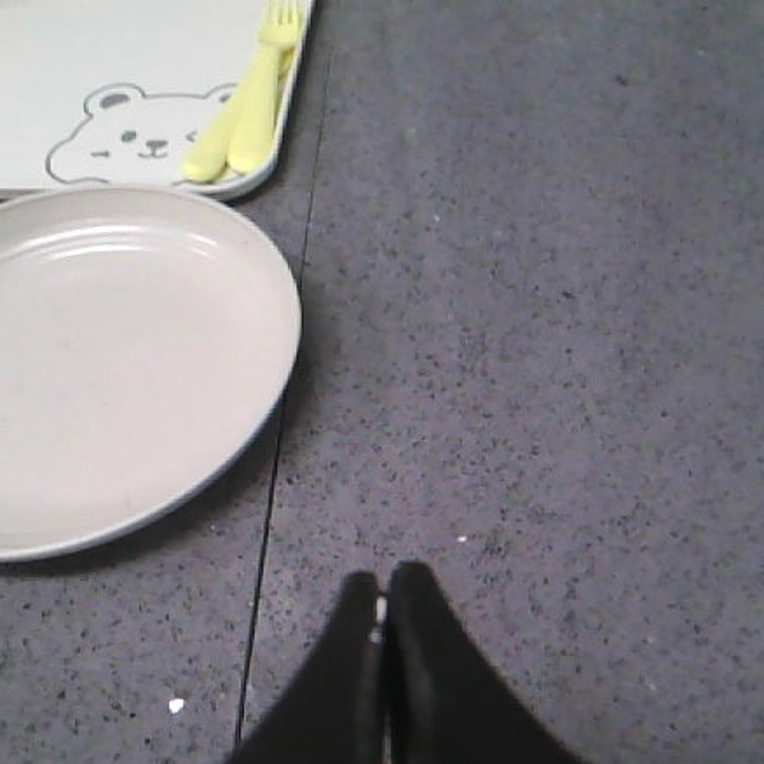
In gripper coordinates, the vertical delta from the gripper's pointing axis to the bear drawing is thirty-nine millimetres up.
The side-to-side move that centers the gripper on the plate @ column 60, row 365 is one hundred forty-two millimetres left.
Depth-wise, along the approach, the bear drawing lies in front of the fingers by four hundred two millimetres.
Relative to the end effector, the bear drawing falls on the left.
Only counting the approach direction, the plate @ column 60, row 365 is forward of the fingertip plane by two hundred fifty-nine millimetres.
